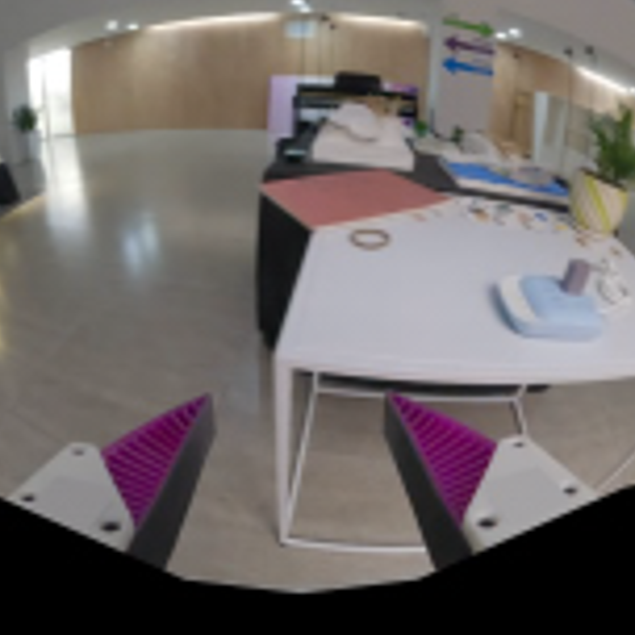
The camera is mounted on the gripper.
The distance between the lens and the spot at (541, 60) is 3.87 metres.
The front-to-back separation from the spot at (223, 394) back to the spot at (344, 39) is 3.10 metres.
For the spot at (453, 240) versus the spot at (520, 31), the deeper object is the spot at (520, 31).
From the lens, the spot at (73, 135) is about 5.72 metres away.
From the viewpoint of this photo, the spot at (48, 102) is 4.59 metres away.
